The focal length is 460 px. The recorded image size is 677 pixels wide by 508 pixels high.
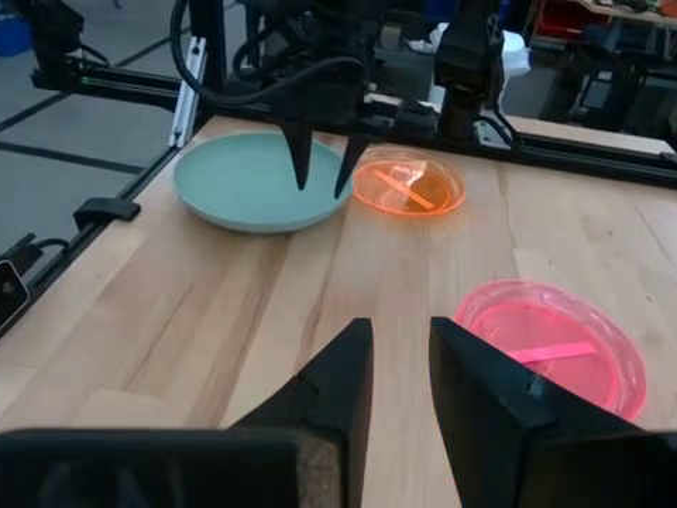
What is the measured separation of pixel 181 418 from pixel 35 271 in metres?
0.205

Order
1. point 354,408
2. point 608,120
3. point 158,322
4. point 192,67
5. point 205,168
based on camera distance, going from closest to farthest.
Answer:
point 354,408, point 158,322, point 205,168, point 192,67, point 608,120

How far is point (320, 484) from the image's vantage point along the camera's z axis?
0.043m

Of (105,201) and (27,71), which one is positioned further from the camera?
(27,71)

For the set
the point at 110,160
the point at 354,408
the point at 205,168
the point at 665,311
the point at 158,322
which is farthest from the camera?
the point at 110,160

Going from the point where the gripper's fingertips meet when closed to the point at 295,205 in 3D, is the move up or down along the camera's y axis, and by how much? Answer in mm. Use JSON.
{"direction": "up", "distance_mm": 73}

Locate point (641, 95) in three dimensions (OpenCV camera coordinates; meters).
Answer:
(1.658, -0.870, 2.431)

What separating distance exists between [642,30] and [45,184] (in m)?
3.323

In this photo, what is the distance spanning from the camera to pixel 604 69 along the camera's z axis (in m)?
2.440

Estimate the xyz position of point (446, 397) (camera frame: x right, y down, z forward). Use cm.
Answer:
(2.1, 2.8, 9.0)

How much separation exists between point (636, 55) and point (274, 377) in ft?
10.002

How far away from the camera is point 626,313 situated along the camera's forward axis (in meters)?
0.425

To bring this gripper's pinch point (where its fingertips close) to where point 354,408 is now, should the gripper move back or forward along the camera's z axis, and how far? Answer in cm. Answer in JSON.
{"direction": "back", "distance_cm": 4.3}

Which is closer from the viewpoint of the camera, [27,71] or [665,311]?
[665,311]

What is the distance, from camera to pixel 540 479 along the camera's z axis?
2.13 inches

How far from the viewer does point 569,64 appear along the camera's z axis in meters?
2.735

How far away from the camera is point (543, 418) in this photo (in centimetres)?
6.0

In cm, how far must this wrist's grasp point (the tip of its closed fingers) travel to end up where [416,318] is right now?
29.7

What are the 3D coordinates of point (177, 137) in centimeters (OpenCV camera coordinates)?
(-20.8, -15.0, 59.7)

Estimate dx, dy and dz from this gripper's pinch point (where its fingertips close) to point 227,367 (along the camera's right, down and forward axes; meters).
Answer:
(-0.097, 0.065, 0.234)

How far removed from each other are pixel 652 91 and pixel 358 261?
275.9 cm

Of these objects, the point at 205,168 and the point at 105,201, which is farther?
the point at 205,168

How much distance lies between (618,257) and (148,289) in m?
0.483

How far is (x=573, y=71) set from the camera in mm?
2652

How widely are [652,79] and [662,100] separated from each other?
0.153 m

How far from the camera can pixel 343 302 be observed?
15.90 inches

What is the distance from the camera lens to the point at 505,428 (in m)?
0.063
